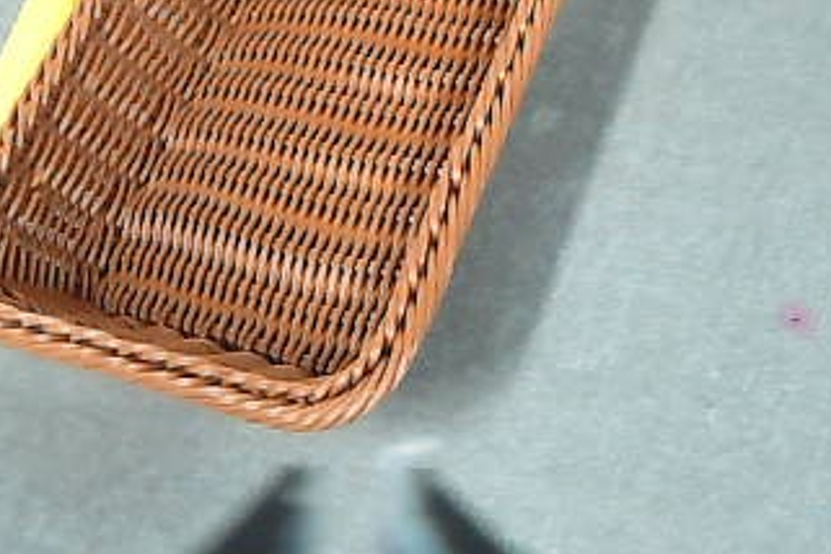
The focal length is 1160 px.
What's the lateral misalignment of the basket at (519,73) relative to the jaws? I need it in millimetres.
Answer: 51 mm to the right to line up with the basket at (519,73).
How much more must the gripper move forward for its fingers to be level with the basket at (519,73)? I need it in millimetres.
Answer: Approximately 276 mm.
